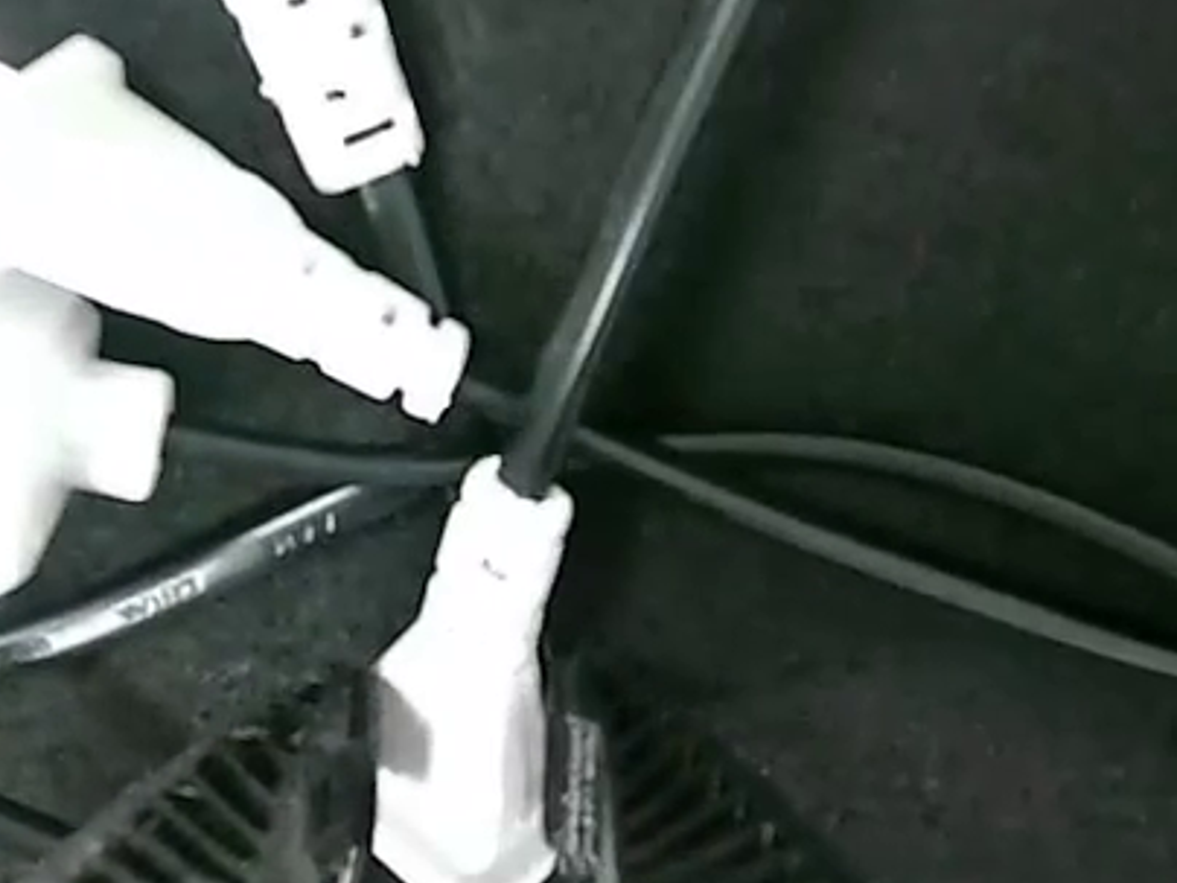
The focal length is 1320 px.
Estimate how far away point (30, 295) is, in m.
0.099
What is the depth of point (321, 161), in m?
0.103
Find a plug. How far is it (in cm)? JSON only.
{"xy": [487, 616], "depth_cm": 11.2}
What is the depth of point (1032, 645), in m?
0.122
